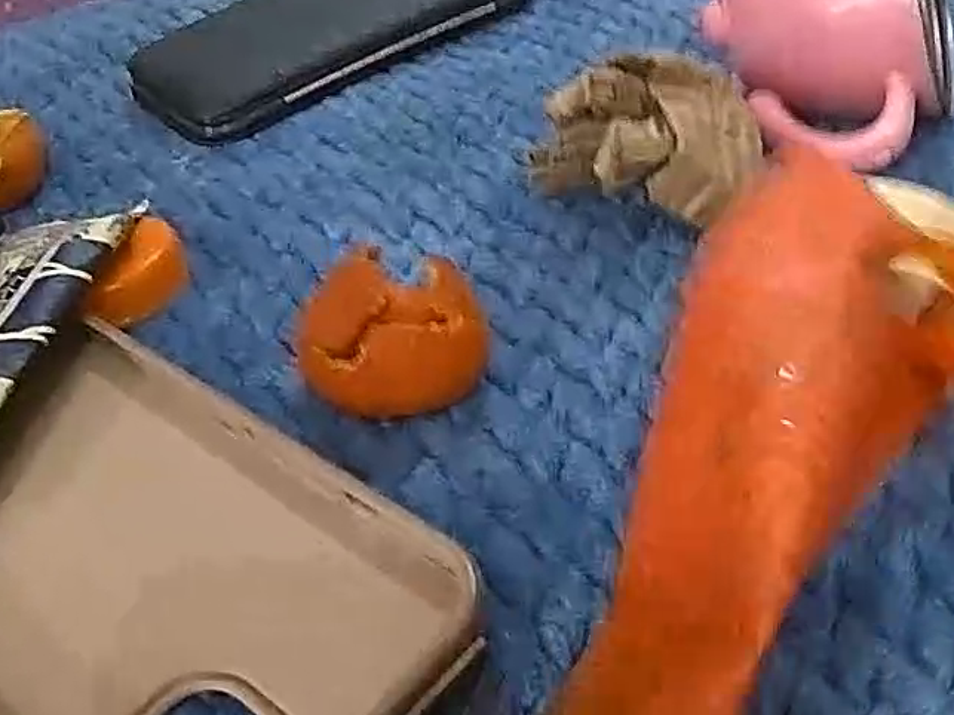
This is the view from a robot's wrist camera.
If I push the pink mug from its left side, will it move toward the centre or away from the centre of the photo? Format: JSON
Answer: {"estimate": "away from the centre"}
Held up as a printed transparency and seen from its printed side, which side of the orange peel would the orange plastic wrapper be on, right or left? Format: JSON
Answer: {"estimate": "right"}
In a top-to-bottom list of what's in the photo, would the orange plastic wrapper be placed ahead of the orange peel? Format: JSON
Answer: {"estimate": "no"}
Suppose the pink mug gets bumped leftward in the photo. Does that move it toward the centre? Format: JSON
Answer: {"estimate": "yes"}
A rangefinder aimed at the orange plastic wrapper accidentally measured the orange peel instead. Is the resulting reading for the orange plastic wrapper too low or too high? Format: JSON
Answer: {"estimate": "too high"}
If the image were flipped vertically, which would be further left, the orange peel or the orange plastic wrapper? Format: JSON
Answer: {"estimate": "the orange peel"}
